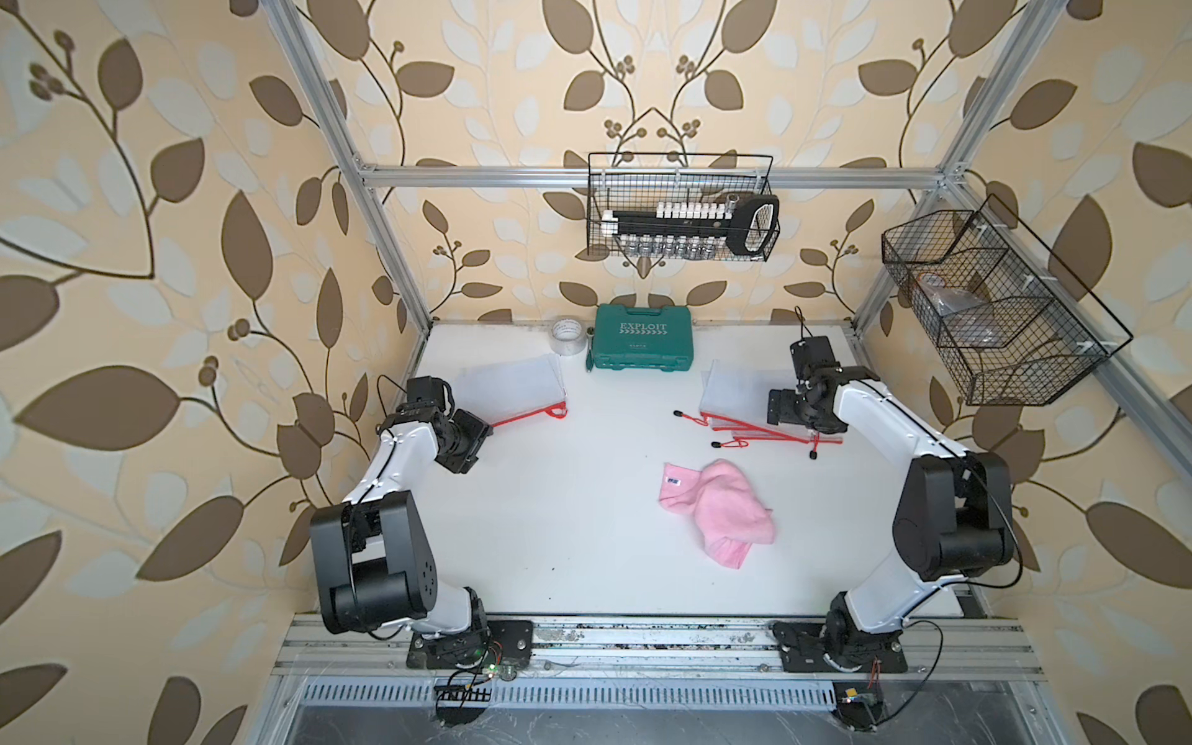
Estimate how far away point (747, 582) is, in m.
0.836
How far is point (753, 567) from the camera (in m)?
0.850
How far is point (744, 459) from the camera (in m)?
0.980
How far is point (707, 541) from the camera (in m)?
0.818
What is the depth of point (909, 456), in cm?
51.3
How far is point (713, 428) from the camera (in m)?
1.018
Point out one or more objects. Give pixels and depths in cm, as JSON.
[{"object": "green plastic tool case", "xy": [659, 338], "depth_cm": 114.9}, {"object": "clear tape roll", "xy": [568, 336], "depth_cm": 119.2}]
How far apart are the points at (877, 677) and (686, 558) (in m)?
0.339
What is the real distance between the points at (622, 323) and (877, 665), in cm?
83.4
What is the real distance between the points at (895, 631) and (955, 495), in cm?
25.5
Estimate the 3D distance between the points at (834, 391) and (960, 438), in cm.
48.2
